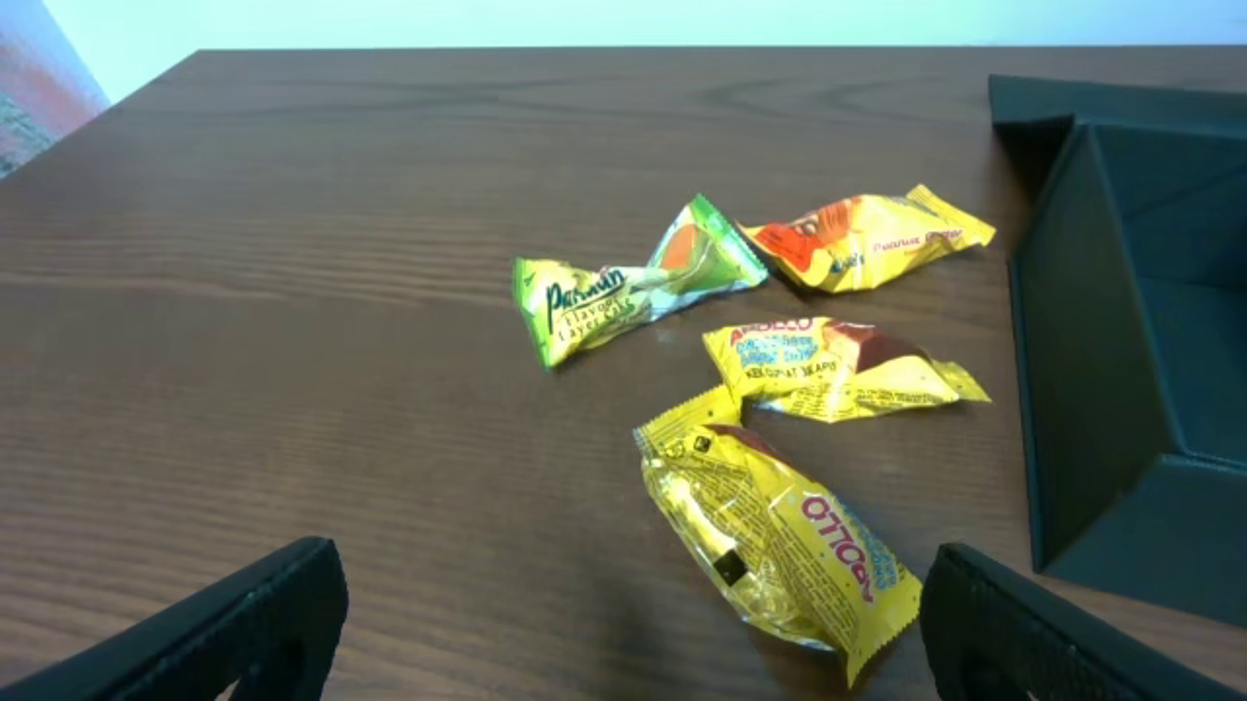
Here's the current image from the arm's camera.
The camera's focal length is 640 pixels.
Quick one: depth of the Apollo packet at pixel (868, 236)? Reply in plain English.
It's about 0.312 m away.

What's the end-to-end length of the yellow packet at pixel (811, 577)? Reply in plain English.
I'd put the yellow packet at pixel (811, 577) at 0.104 m.

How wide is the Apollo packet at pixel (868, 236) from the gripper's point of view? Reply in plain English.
That'd be about 0.044 m.

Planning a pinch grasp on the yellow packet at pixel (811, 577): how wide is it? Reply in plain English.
My estimate is 0.050 m.

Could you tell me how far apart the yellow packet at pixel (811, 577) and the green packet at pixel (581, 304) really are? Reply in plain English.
Looks like 0.154 m.

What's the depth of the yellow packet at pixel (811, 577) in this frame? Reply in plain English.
Roughly 0.199 m from the viewpoint.

